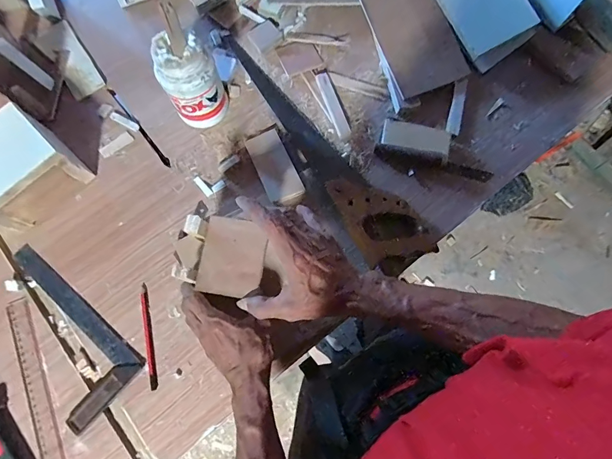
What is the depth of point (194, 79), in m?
0.50
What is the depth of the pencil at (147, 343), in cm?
51.7
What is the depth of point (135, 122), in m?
0.59
